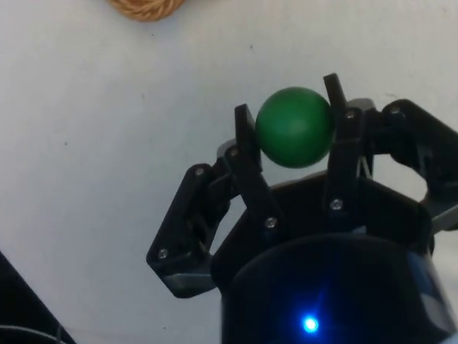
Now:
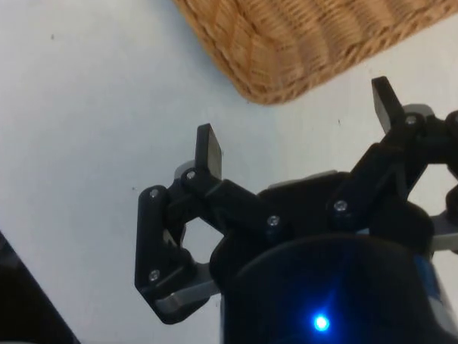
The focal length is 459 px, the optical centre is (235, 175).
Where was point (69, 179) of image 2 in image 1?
[3, 137]
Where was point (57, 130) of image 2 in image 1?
out of view
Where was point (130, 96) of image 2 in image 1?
[38, 40]
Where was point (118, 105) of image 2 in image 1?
[29, 51]
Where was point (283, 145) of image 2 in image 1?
[200, 80]
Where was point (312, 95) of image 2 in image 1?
[215, 19]
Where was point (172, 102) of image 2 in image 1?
[79, 42]
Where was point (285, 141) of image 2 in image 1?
[200, 75]
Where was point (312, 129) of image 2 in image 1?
[225, 58]
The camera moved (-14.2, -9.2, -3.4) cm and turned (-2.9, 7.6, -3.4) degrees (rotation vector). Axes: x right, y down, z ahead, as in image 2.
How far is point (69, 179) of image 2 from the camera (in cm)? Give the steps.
Same point in image 1: (3, 137)
Lens distortion: small
Corrected for the turn = (3, 137) rotated by (2.9, -7.6, 3.4) degrees = (-78, 93)
Shift in x = -78 - 69 = -147 px
Pixels from centre = -78 - 235 = -313 px
Depth = (focal length * move right - pixels from centre * move ahead) / shift = (459 * (-14.2) - (-313) * (-3.4)) / (-147) = (-6517.8 - 1064.2) / (-147) = -7582 / (-147) = 51.6 cm
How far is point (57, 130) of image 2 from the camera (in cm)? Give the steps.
Same point in image 1: out of view, so can't triangulate
Estimated depth ~ 48.6 cm
